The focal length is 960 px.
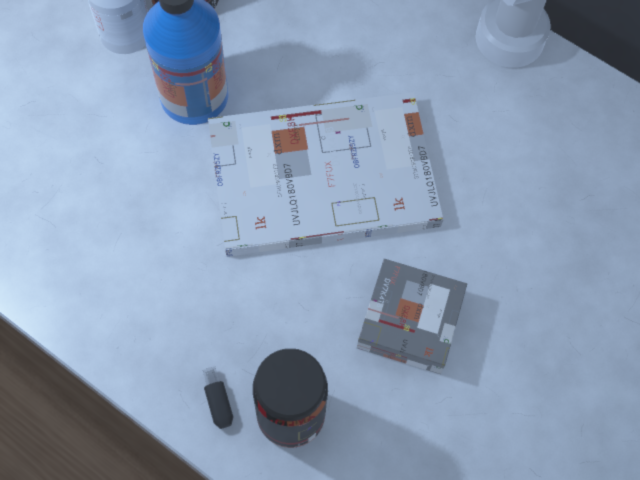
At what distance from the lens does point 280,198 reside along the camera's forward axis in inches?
35.74

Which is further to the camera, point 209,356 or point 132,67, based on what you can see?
point 132,67

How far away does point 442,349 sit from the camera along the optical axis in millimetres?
839

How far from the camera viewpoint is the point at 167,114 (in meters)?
0.959

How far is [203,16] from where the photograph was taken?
2.772 ft

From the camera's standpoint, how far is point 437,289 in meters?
0.861

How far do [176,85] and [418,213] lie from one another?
0.257 metres

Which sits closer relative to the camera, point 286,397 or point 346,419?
point 286,397

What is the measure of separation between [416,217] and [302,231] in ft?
0.357

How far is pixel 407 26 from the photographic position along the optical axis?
100.9 centimetres

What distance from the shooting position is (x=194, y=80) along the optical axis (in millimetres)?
884

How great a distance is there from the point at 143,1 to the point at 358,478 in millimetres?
503

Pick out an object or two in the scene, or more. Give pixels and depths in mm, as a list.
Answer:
- plug [217, 399]: 832 mm
- box [412, 316]: 851 mm

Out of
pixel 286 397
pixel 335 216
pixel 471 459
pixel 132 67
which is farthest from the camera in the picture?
pixel 132 67

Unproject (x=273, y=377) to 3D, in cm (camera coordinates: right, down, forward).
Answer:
(-3.6, 10.7, 74.1)

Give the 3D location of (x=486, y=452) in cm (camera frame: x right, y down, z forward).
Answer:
(14.5, 18.5, 83.4)

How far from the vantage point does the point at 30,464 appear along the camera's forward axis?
168.7 cm

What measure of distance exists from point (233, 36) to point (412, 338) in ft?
1.244
